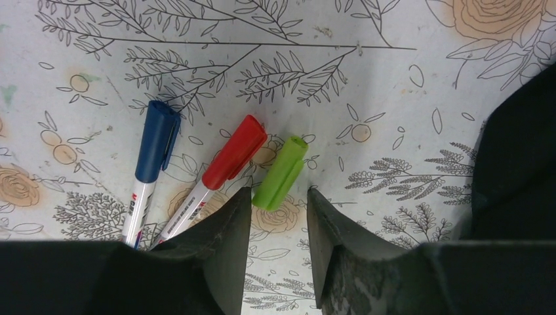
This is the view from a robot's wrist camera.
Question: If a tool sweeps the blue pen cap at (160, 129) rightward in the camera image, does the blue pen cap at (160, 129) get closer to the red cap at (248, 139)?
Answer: Yes

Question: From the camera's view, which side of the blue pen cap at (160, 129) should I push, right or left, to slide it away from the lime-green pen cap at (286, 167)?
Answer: Right

